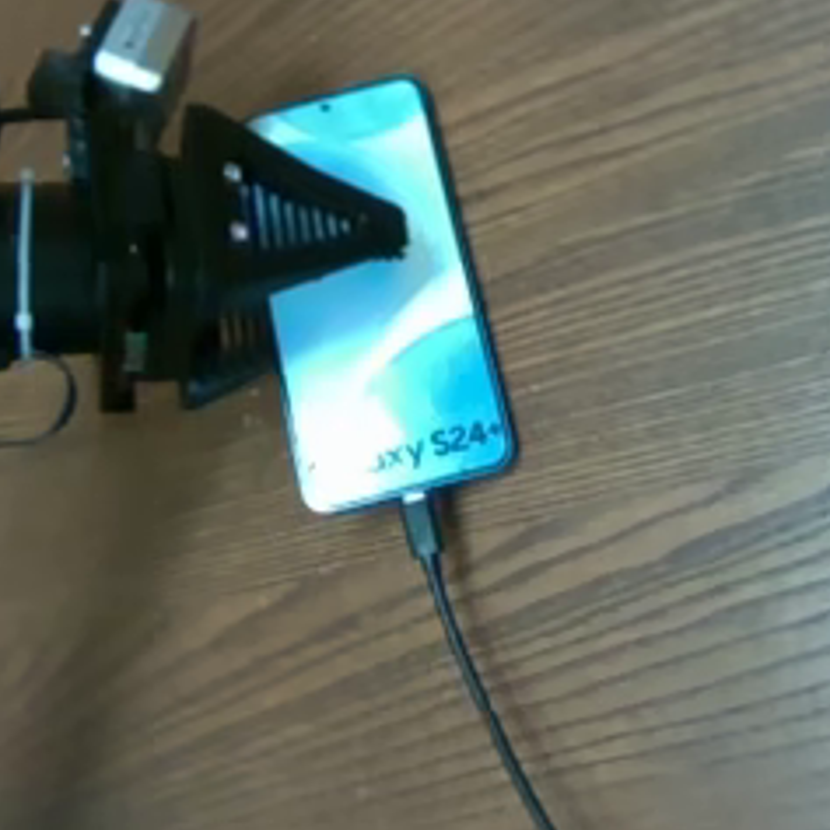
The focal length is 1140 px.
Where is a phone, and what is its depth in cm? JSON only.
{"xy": [393, 390], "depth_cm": 40.7}
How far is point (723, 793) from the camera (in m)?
0.35
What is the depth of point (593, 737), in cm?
37.3
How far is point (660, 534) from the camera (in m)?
0.37
